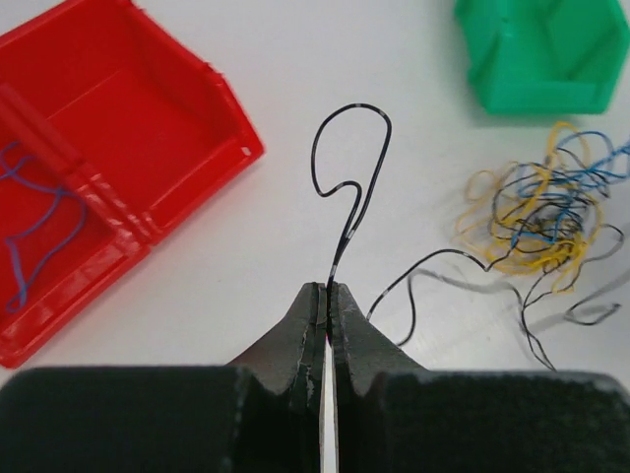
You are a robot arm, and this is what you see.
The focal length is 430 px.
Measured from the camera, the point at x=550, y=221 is 15 inches away.
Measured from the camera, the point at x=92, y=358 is 13 inches away.
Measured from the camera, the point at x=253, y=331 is 13 inches away.
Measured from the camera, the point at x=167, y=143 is 15 inches away.
